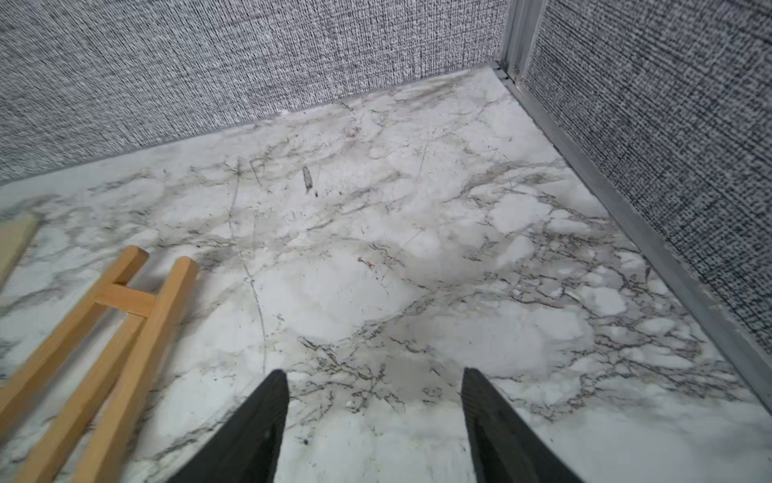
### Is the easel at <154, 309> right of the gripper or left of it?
Left.

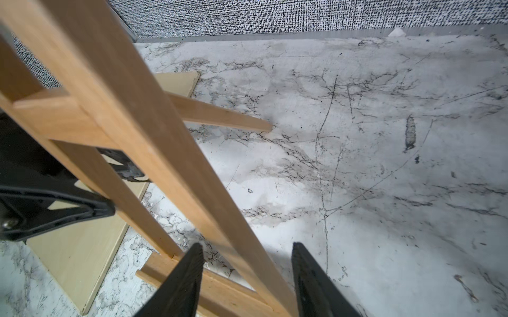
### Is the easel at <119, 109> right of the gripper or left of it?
Left.

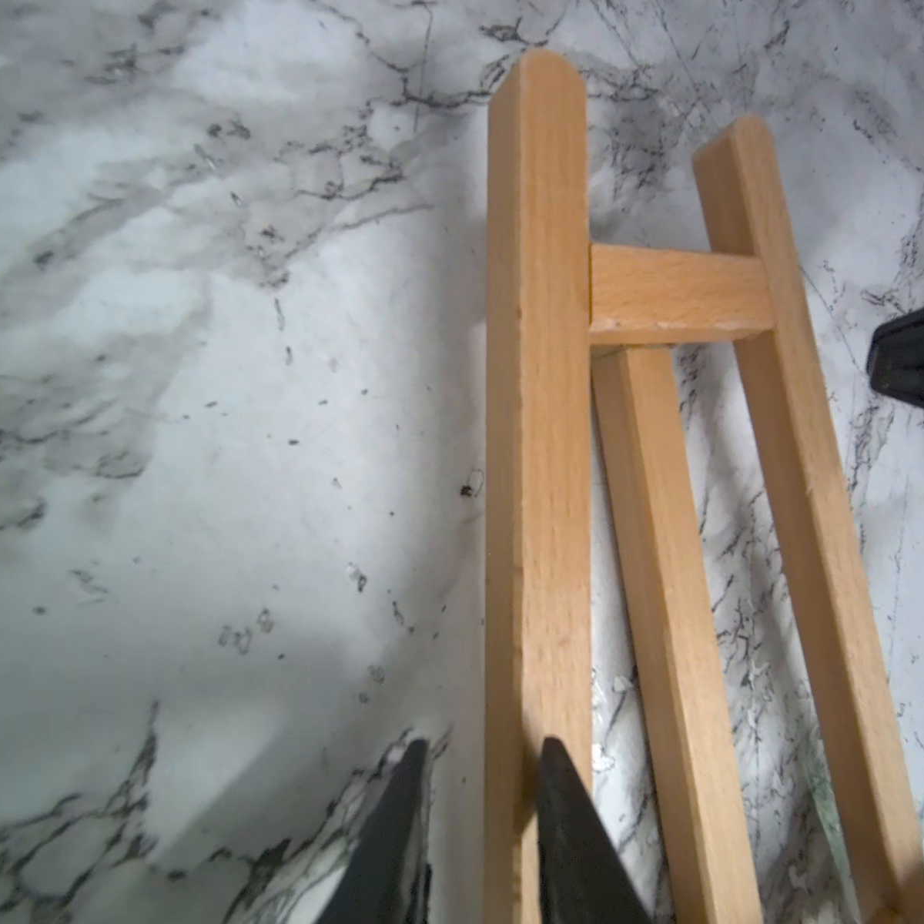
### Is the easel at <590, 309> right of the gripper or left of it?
Right.

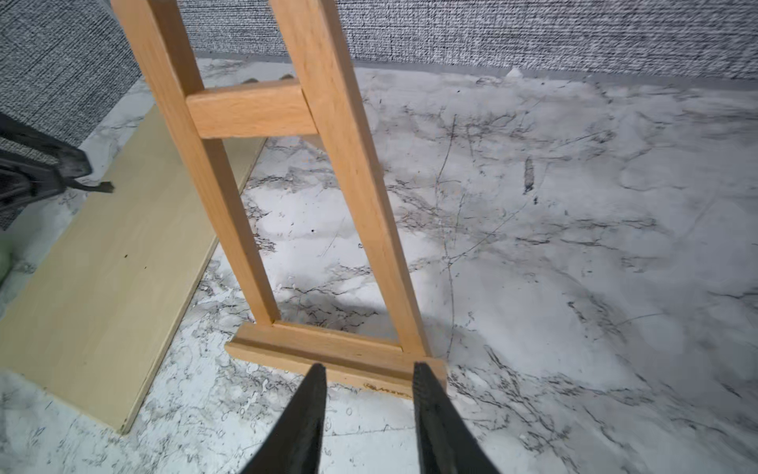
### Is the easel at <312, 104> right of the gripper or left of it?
Left.

